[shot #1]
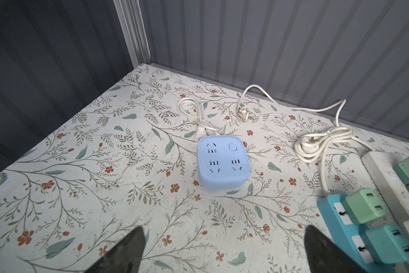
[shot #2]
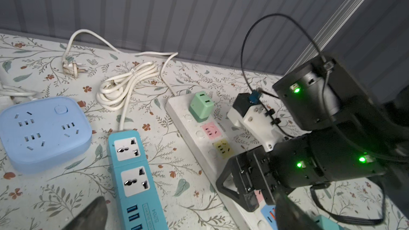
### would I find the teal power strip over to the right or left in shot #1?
Right

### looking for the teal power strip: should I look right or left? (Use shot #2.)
Left

